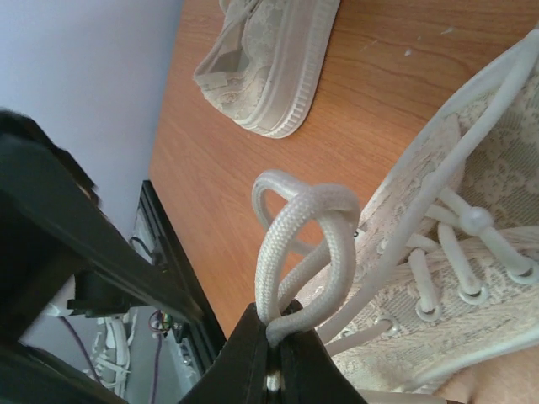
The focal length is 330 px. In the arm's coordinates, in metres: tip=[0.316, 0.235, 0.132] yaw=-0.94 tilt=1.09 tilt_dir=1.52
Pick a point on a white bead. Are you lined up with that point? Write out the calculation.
White bead: pixel (476, 219)
Where the gripper would land if it went straight down: (355, 308)
Gap right in the picture ~ 0.030 m
Gap up in the picture ~ 0.030 m
Picture right, in the arm's axes = (cos(yaw), sin(yaw)) = (cos(-0.94), sin(-0.94)) = (0.590, -0.808)
Picture up, in the arm's axes = (-sin(yaw), cos(yaw)) = (0.808, 0.590)
Move = gap right * picture right + gap up * picture up = 0.030 * (0.590, -0.808) + 0.030 * (0.808, 0.590) = (0.042, -0.007) m
Target = tip + move = (0.316, 0.235) + (0.042, -0.007) = (0.358, 0.228) m
Length of the move = sqrt(0.042**2 + (-0.007)**2) = 0.043 m
Lined up (within 0.02 m)? 0.043 >= 0.02, so no
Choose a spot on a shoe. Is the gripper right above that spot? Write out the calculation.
Shoe: pixel (258, 75)
Where the gripper would land if it went straight down: (355, 308)
Gap right in the picture ~ -0.121 m
Gap up in the picture ~ 0.153 m
Picture right, in the arm's axes = (cos(yaw), sin(yaw)) = (cos(-0.94), sin(-0.94)) = (0.590, -0.808)
Picture up, in the arm's axes = (-sin(yaw), cos(yaw)) = (0.808, 0.590)
Move = gap right * picture right + gap up * picture up = -0.121 * (0.590, -0.808) + 0.153 * (0.808, 0.590) = (0.052, 0.188) m
Target = tip + move = (0.316, 0.235) + (0.052, 0.188) = (0.368, 0.423) m
Length of the move = sqrt(0.052**2 + 0.188**2) = 0.195 m
Lined up (within 0.02 m)? 0.195 >= 0.02, so no
